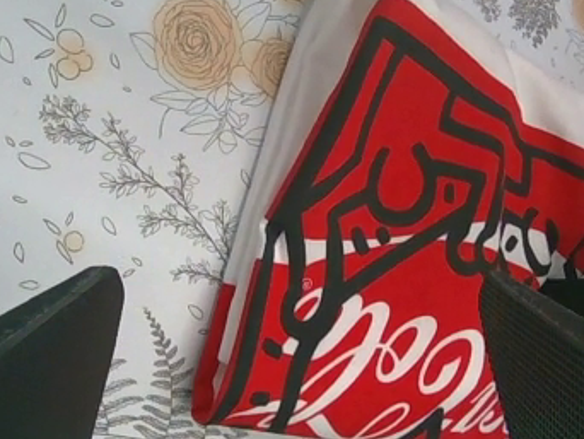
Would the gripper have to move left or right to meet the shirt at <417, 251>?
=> right
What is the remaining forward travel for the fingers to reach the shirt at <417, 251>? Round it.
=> around 0.10 meters
